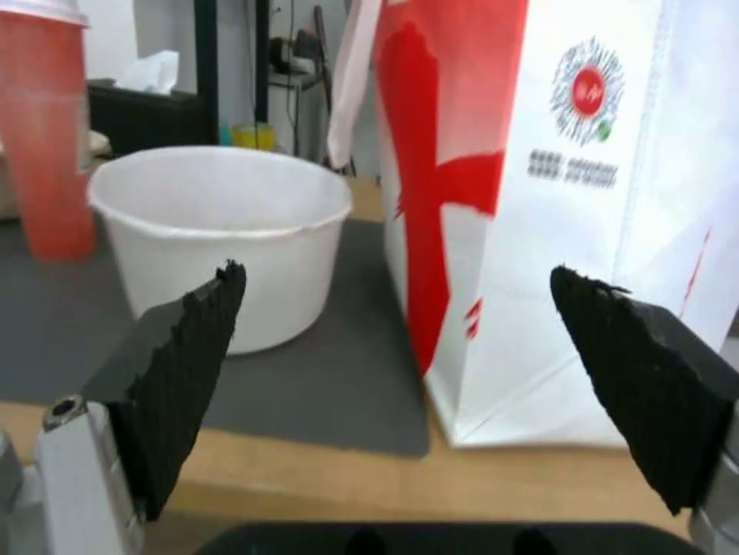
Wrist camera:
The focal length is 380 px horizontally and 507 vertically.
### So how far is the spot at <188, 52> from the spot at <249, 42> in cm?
41.7 centimetres

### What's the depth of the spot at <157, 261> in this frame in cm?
27.7 centimetres

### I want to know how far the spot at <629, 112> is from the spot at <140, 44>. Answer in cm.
90.9 centimetres

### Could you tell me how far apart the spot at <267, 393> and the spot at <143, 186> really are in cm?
23.0 centimetres

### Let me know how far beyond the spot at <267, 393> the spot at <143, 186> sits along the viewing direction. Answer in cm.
9.0 centimetres

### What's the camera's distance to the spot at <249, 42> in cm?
133.0 centimetres

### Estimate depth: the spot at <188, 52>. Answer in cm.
96.3 centimetres

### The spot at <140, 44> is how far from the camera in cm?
79.0 centimetres

